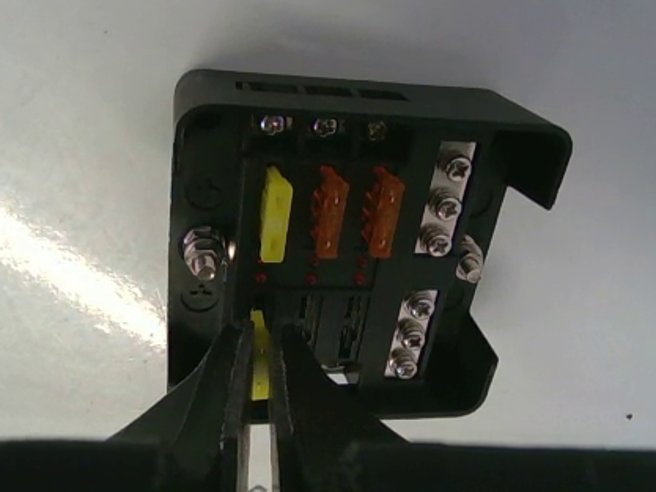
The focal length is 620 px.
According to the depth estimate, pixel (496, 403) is 23 cm from the camera.
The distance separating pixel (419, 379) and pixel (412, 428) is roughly 6 cm.
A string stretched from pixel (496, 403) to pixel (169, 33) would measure 17 cm.
